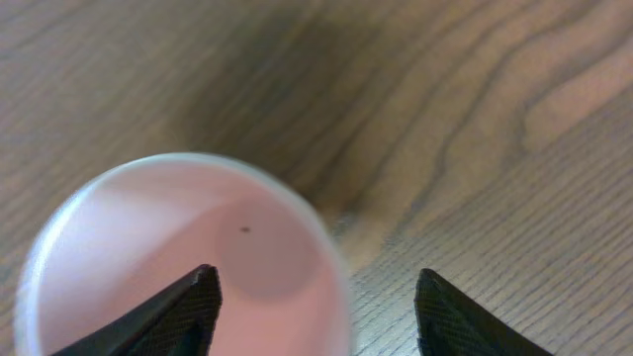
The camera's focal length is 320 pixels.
<question>the depth at the spot at pixel [166, 107] in inches? Reply in plain English.</question>
<answer>The photo places the spot at pixel [166, 107] at a depth of 6.5 inches.</answer>
<question>Compare the spot at pixel [506, 280] with the spot at pixel [129, 23]: which one is closer to the camera? Reply in plain English.</question>
<answer>Of the spot at pixel [506, 280] and the spot at pixel [129, 23], the camera is closer to the spot at pixel [506, 280].</answer>
<question>Let me know the depth of the spot at pixel [485, 133]. [inches] Reply in plain English.</question>
<answer>Measured from the camera, the spot at pixel [485, 133] is 5.9 inches away.</answer>
<question>What's the depth to the spot at pixel [343, 161] in inches? Reply in plain English.</question>
<answer>The spot at pixel [343, 161] sits 6.1 inches from the camera.</answer>
<question>For this image, determine the depth of the spot at pixel [320, 39]. [inches] Reply in plain English.</question>
<answer>Looking through the camera, the spot at pixel [320, 39] is about 6.3 inches away.</answer>
<question>How far away from the viewer does the spot at pixel [191, 52] sit in inches? Reply in plain English.</question>
<answer>The spot at pixel [191, 52] is at a depth of 6.5 inches.</answer>
<question>What's the 3D distance the spot at pixel [343, 161] to the spot at pixel [129, 23] in inches? Reply in plain English.</question>
<answer>The 3D distance between the spot at pixel [343, 161] and the spot at pixel [129, 23] comes to 5.4 inches.</answer>
